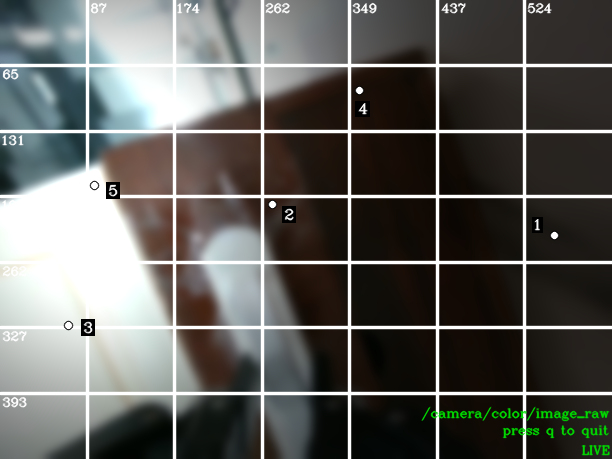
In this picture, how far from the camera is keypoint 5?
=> 8.1 in.
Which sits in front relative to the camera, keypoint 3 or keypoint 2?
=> Keypoint 2.
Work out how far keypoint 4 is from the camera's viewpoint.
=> 9.1 in.
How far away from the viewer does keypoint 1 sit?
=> 7.6 in.
